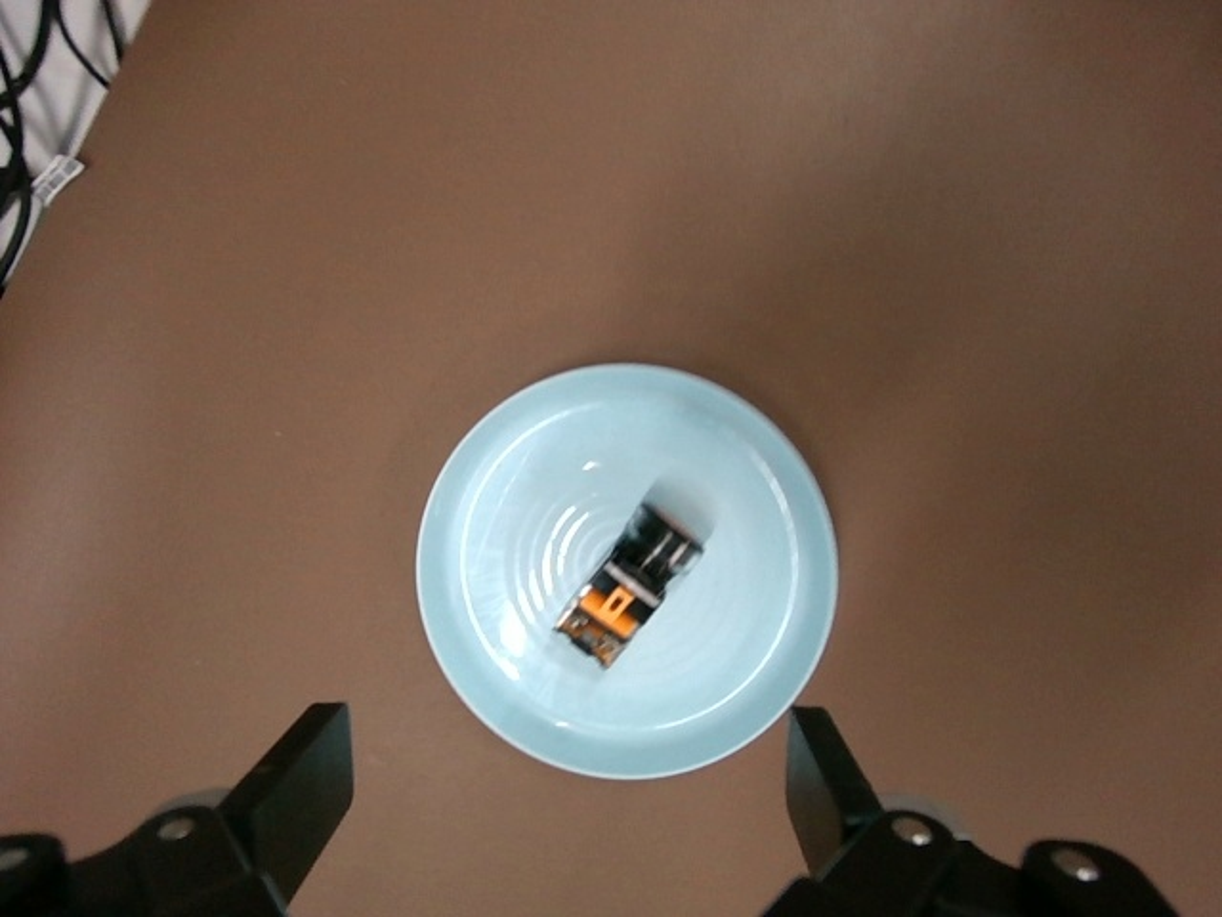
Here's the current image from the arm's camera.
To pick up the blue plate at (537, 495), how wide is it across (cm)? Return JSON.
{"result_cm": 18.5}
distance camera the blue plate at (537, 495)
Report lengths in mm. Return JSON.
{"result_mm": 337}
